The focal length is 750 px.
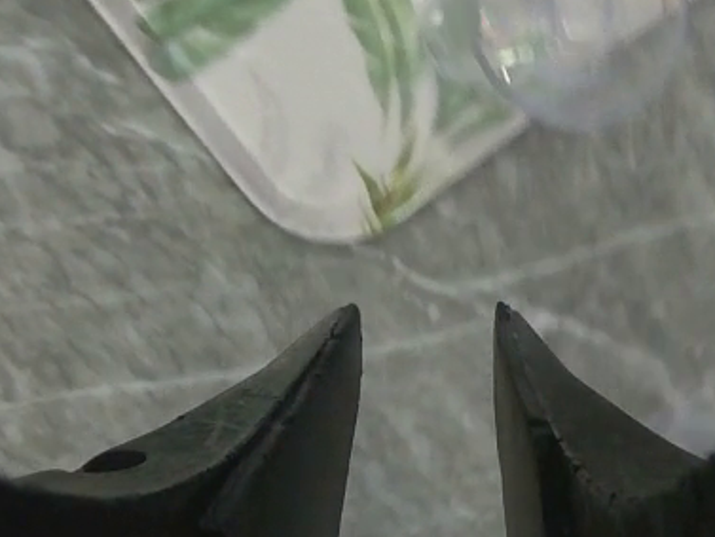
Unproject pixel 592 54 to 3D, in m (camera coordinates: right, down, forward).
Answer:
(0.110, -0.101, 0.336)

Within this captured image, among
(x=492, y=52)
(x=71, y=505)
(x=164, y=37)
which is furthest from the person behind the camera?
(x=492, y=52)

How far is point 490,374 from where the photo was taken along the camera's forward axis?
14.38 inches

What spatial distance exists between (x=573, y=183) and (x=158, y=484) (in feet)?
1.038

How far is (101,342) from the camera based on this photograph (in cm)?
33.2

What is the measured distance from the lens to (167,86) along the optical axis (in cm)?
30.4

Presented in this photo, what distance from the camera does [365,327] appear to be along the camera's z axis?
350 mm

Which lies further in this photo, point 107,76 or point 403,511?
point 403,511

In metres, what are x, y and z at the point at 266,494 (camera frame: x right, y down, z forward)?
(-0.010, 0.024, 0.084)

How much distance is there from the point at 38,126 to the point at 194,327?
0.103 metres

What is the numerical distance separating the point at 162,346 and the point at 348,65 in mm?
145

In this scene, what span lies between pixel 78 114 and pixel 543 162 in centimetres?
20.4

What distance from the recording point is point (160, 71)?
0.309 m

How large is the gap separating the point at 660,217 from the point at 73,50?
27.9 cm

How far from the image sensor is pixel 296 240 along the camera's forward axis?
337mm

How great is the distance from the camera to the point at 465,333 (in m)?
0.359

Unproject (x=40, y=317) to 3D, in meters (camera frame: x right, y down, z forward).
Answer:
(-0.130, 0.020, 0.327)

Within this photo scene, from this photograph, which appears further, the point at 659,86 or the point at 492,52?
the point at 659,86

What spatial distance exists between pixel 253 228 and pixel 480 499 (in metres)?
0.178

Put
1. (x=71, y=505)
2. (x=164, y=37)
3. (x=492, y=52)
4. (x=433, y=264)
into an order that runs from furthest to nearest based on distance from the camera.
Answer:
(x=433, y=264), (x=492, y=52), (x=164, y=37), (x=71, y=505)

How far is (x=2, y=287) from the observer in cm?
32.2

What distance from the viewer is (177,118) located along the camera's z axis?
319 mm

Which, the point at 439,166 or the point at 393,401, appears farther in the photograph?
the point at 393,401
